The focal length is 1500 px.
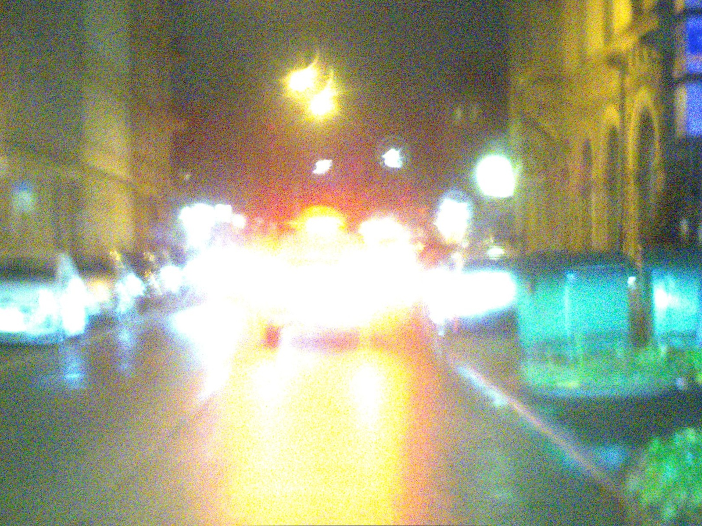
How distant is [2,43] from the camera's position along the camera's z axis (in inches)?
1568

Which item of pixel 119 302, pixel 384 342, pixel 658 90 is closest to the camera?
pixel 384 342

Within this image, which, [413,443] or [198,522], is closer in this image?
[198,522]

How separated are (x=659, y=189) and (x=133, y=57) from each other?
132ft

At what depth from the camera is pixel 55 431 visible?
12.6 m

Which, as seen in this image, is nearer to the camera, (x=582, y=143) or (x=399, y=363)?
(x=399, y=363)

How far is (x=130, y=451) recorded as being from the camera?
37.1 feet

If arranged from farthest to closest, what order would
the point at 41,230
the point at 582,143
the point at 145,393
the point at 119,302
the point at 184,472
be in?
the point at 41,230, the point at 582,143, the point at 119,302, the point at 145,393, the point at 184,472

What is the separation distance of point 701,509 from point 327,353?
15395 millimetres

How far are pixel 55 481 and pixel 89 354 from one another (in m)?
14.5

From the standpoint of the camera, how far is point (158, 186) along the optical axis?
72512 millimetres

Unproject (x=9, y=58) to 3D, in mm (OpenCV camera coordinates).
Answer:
(-9197, -5484, 40508)

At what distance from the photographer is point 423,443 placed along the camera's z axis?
39.1ft

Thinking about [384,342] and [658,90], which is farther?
[658,90]

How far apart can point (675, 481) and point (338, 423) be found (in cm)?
500

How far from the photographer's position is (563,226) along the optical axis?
41754mm

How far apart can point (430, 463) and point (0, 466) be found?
304cm

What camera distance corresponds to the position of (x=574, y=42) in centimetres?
3731

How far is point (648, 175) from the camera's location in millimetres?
28407

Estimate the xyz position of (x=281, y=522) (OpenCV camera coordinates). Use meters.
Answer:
(-0.39, 1.44, 8.38)

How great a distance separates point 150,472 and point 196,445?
1.80m

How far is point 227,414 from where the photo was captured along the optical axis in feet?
44.7

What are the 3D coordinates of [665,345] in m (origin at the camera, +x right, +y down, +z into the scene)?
(3.61, 0.94, 17.21)
